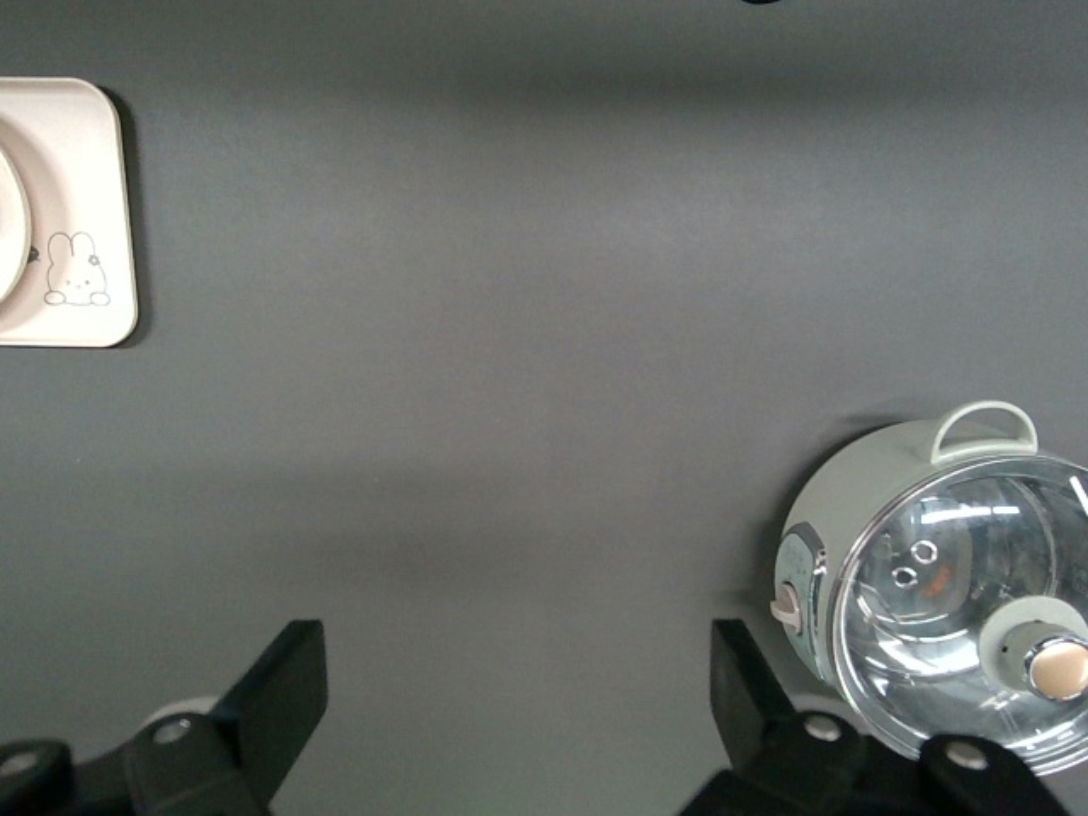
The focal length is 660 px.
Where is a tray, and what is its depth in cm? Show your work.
Location: (70, 204)
Edge pixels: (69, 79), (69, 347)
Size in the image = 347 - 79 = 268 px
True size ≈ 22.4 cm
Distance = focal length * true size / size in the image = 660 * 22.4 / 268 = 55.2 cm
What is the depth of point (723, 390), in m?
0.57
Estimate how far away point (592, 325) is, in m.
0.56
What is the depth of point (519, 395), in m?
0.58
